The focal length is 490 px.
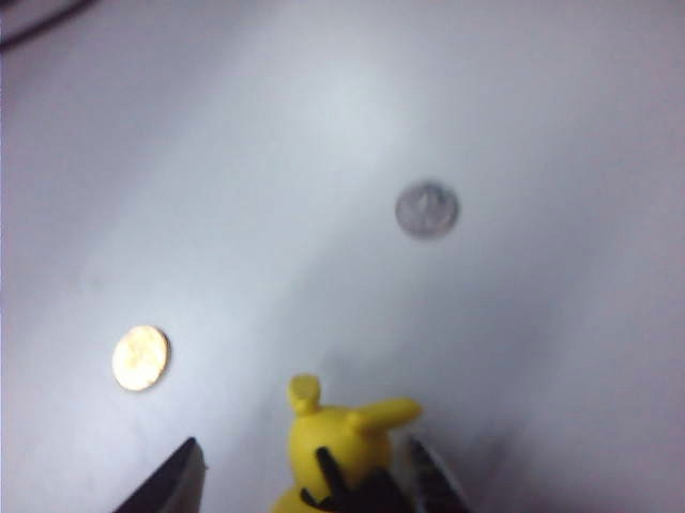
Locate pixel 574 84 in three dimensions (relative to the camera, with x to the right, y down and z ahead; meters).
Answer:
(0.070, -0.053, 0.151)

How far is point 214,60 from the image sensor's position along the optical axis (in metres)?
0.209

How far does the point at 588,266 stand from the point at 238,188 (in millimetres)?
117

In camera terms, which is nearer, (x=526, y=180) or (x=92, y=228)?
(x=526, y=180)

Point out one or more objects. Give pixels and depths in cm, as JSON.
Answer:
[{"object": "brass coin", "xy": [140, 358], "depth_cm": 16.1}, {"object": "doll", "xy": [336, 442], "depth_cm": 10.4}]

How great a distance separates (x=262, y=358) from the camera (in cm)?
14.8

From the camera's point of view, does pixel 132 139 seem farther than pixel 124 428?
Yes

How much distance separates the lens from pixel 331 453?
10.3 cm

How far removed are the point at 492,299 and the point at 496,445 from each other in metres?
0.037

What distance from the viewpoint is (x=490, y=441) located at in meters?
0.121

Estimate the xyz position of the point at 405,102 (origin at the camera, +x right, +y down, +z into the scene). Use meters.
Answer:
(0.020, -0.053, 0.169)

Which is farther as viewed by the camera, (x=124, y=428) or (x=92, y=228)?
(x=92, y=228)

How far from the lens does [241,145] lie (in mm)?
185

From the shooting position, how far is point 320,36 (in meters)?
0.194

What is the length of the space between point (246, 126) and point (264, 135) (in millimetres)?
10

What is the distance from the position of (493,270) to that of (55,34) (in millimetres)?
262

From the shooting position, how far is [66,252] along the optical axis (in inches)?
7.54

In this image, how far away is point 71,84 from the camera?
0.235m
